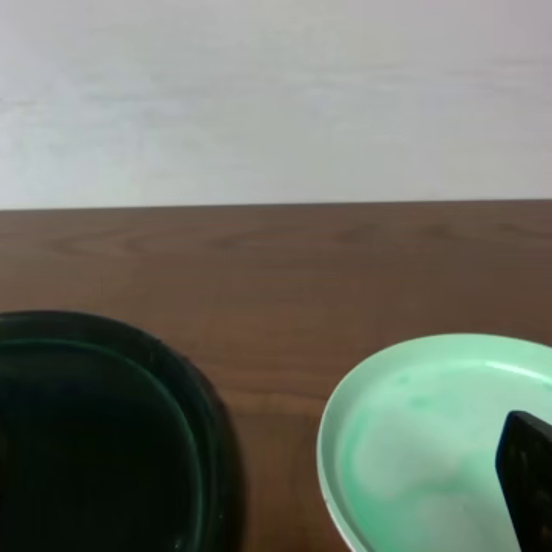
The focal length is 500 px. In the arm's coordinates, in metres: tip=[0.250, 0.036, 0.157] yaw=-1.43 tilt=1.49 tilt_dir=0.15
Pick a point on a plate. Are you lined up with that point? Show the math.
Plate: at (420, 405)
Spot straight below the gripper: below the picture
Error right in the picture ≈ 0.089 m
Error up in the picture ≈ 0.159 m
Picture right, in the arm's axes = (cos(yaw), sin(yaw)) = (cos(-1.43), sin(-1.43)) = (0.140, -0.990)
Picture up, in the arm's axes = (-sin(yaw), cos(yaw)) = (0.990, 0.140)
Move = error right * picture right + error up * picture up = 0.089 * (0.140, -0.990) + 0.159 * (0.990, 0.140) = (0.170, -0.066) m
Goal = tip + move = (0.250, 0.036) + (0.170, -0.066) = (0.420, -0.030) m
Distance to move = sqrt(0.170^2 + (-0.066)^2) = 0.182 m
Lined up (within 0.02 m)? 0.182 >= 0.02, so no
